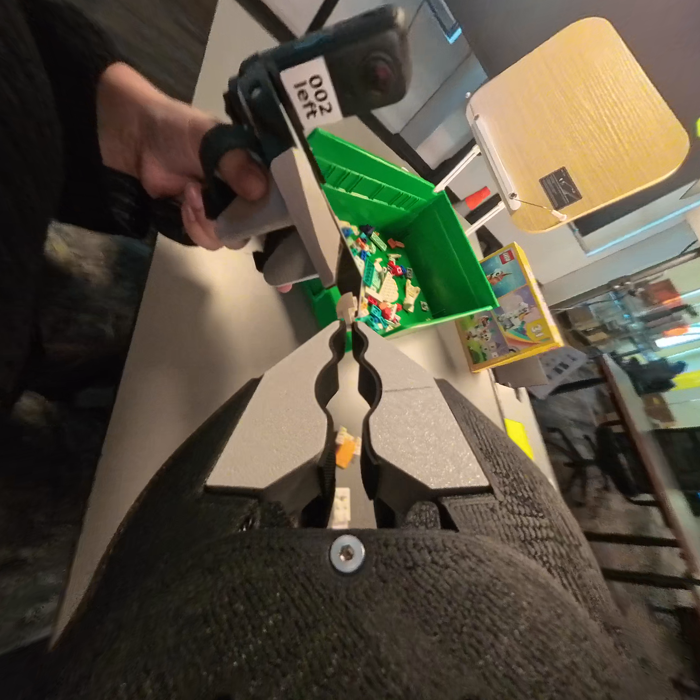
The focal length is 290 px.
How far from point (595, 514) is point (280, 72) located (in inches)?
147.14

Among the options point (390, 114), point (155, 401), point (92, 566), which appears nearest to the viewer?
point (92, 566)

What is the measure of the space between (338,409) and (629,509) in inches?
207.33

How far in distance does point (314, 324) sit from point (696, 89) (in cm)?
208.4

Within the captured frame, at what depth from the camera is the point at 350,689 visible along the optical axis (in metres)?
0.037

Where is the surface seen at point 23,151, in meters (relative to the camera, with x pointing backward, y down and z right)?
(-0.124, -0.083, -0.138)

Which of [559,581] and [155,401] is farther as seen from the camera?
[155,401]

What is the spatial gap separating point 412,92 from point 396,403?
3.205 meters

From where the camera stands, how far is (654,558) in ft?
12.085

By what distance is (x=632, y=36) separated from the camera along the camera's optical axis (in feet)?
3.622

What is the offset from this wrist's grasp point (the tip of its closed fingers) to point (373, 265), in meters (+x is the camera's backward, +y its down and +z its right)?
(-0.280, -0.111, 0.036)

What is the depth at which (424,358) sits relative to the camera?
0.457 meters

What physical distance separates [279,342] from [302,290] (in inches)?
3.05

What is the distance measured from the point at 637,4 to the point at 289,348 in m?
1.775

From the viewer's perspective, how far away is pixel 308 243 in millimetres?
131

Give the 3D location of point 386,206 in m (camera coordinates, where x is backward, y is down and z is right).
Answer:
(-0.444, -0.216, 0.055)

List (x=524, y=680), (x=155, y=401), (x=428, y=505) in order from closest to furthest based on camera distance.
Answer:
(x=524, y=680) → (x=428, y=505) → (x=155, y=401)

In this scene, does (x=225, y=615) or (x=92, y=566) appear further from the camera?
(x=92, y=566)

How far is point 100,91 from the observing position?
0.577 feet

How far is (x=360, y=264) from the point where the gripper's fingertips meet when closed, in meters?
0.278

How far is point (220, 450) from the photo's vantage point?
0.073 metres

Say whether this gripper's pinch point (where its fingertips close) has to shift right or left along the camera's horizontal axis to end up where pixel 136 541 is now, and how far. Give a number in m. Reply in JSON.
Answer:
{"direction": "left", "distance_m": 0.040}

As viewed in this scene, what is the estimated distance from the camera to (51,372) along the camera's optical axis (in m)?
0.301

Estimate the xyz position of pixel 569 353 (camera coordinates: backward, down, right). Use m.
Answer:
(-2.208, 0.026, 1.649)

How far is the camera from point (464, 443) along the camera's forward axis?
0.243ft

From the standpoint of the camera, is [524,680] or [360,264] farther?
[360,264]

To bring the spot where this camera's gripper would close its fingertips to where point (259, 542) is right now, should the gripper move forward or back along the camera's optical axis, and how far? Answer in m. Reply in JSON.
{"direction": "back", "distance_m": 0.102}
